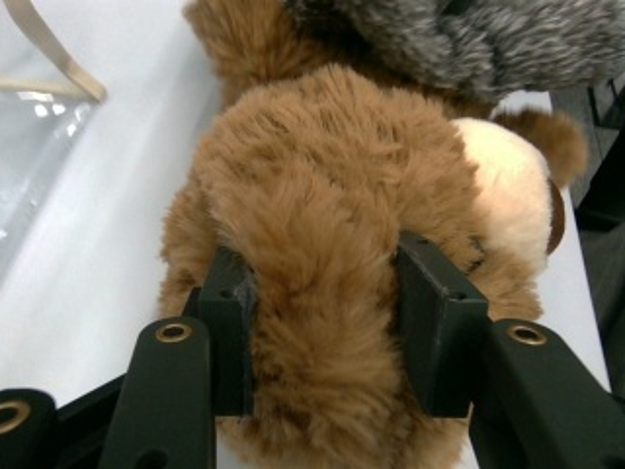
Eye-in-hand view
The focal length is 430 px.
Estimate the camera's range to the point at 22,274.
(A) 20.4cm (B) 7.5cm (C) 12.4cm (D) 4.6cm

(A)

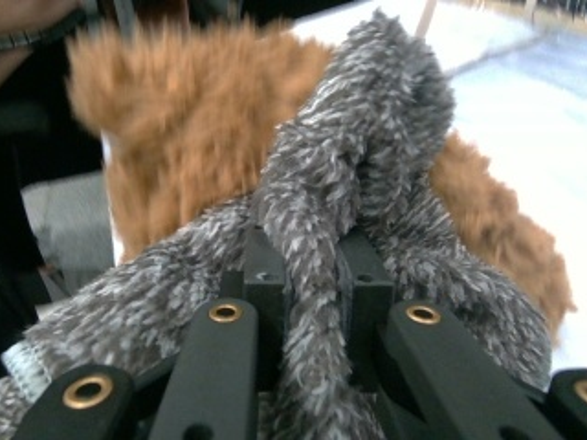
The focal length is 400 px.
Estimate the camera's range to the point at 233,332.
(A) 6.4cm (B) 16.0cm (C) 25.4cm (D) 10.2cm

(A)

